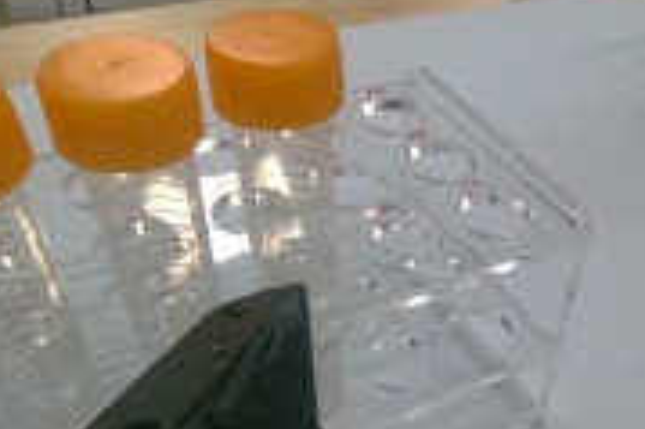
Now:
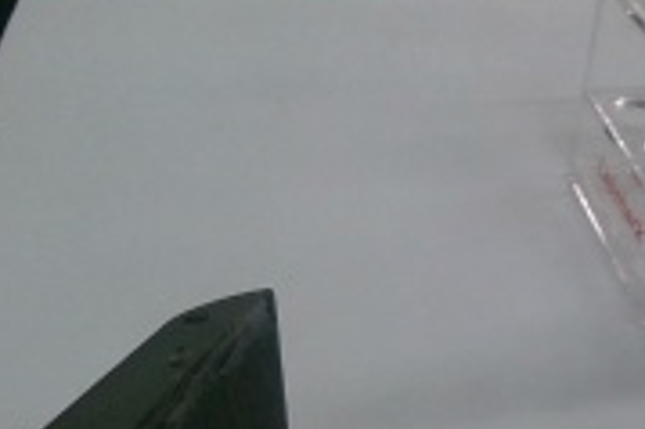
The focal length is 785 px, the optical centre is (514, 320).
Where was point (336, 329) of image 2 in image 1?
out of view
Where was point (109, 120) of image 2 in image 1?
out of view
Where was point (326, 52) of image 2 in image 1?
out of view
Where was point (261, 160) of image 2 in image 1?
out of view
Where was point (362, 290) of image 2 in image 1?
out of view
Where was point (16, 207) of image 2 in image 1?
out of view
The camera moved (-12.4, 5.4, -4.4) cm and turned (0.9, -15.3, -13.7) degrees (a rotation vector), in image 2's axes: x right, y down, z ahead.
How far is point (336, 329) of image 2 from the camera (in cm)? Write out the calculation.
In image 1: out of view, so can't triangulate
Estimated depth ≈ 21.4 cm
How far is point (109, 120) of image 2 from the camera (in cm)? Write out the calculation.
In image 1: out of view, so can't triangulate
Estimated depth ≈ 27.1 cm
